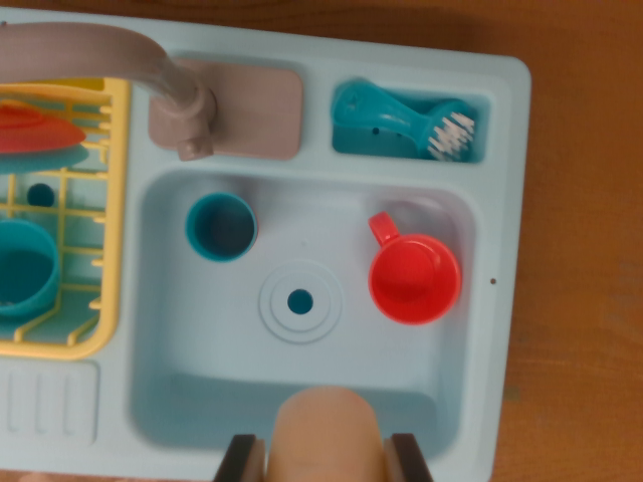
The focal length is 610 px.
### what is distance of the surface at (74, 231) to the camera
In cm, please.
41.7

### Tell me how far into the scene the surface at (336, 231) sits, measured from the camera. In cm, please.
42.8

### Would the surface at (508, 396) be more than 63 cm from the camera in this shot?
no

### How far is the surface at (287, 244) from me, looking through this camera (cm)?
42.8

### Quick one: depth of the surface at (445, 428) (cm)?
40.6

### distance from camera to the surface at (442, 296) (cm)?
40.2

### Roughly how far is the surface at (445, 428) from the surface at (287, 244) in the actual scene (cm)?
16.2

